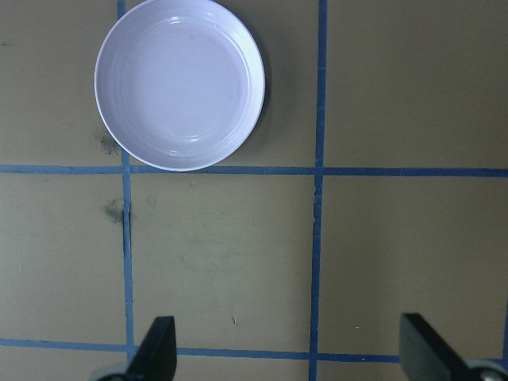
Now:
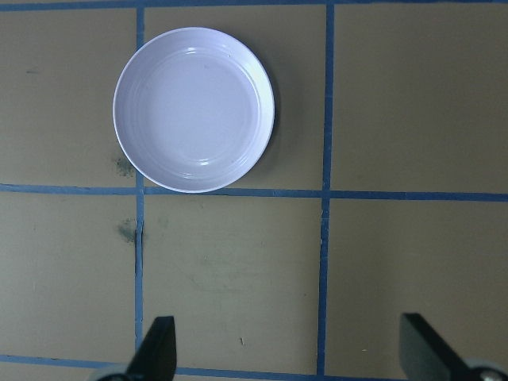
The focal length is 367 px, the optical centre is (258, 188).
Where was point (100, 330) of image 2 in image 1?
[89, 312]
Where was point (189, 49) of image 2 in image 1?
[173, 18]
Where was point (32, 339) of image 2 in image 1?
[20, 322]
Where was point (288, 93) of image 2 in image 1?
[279, 65]
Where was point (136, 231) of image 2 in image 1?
[123, 211]
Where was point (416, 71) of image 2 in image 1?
[413, 41]
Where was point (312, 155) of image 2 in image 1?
[304, 131]
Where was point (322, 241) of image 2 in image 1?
[315, 219]
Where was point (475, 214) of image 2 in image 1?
[471, 190]
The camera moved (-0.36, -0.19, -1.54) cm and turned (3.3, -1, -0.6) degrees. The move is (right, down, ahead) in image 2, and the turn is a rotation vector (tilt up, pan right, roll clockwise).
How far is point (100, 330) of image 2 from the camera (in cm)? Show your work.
Match in image 1: (89, 312)
Lens distortion: small
Without the rotation = (89, 312) rotated by (-3.3, 1, 0.6) degrees = (92, 333)
Shift in x = 92 - 100 = -8 px, too small to triangulate
Depth: about 49.4 cm
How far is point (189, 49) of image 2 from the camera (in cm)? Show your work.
Match in image 1: (173, 18)
Lens distortion: small
Without the rotation = (173, 18) rotated by (-3.3, 1, 0.6) degrees = (183, 43)
Shift in x = 183 - 189 = -6 px, too small to triangulate
Depth: about 45.8 cm
